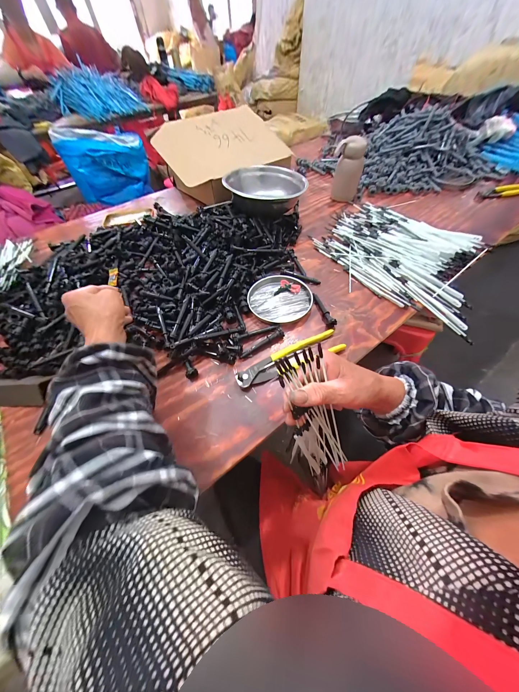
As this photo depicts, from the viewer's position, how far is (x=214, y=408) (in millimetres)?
358

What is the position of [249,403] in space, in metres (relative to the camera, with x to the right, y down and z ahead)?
(-0.017, 0.094, 0.356)

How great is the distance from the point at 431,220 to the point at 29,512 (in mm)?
915

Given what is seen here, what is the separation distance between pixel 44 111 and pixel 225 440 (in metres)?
2.198

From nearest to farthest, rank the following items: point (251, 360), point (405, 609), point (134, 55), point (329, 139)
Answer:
1. point (405, 609)
2. point (251, 360)
3. point (329, 139)
4. point (134, 55)

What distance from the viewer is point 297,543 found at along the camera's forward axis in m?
0.377

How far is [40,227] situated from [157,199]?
92.6cm

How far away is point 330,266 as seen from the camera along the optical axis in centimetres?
53.3

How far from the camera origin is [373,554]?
15.8cm

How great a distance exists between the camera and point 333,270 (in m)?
0.526

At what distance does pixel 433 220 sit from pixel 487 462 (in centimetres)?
69.2

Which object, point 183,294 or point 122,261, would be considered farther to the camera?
point 122,261

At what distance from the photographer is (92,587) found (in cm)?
12.4

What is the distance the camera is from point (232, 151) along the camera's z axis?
2.359ft

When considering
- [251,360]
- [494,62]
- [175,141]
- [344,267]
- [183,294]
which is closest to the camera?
[251,360]

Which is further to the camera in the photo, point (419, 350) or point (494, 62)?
point (494, 62)

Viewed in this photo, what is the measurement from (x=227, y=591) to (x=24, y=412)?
448mm

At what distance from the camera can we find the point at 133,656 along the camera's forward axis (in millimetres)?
94

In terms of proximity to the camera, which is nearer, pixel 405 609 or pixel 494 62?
pixel 405 609

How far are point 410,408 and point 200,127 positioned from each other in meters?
0.908

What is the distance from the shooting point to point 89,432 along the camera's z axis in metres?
0.194

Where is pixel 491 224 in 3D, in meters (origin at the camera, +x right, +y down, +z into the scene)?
(0.637, -0.334, 0.598)

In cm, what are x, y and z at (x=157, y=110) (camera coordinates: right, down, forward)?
(-68.0, -157.1, 145.5)
